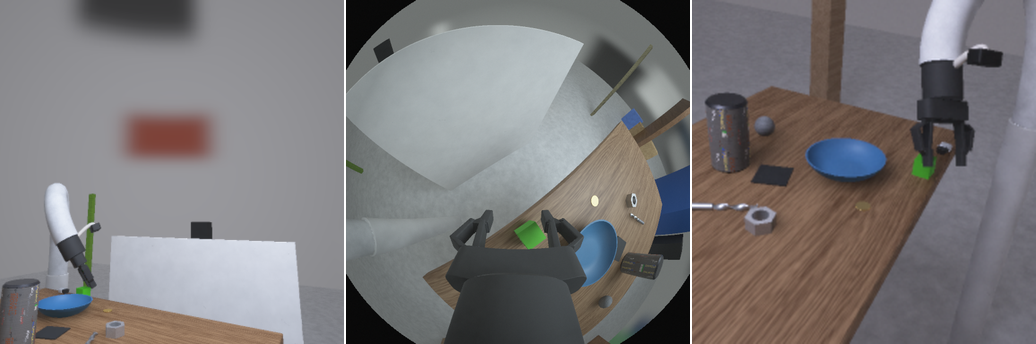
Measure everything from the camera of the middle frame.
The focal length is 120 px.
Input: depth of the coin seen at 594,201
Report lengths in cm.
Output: It's roughly 22.9 cm from the lens.
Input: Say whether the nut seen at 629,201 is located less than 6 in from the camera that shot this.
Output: Nope
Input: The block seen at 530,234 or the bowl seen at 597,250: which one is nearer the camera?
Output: The block is nearer.
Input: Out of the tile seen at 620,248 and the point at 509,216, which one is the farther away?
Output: The point at 509,216 is the farther one.
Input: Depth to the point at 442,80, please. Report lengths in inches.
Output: It's 8.2 in away.
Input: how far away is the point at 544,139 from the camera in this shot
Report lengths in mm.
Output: Depth: 1203 mm.
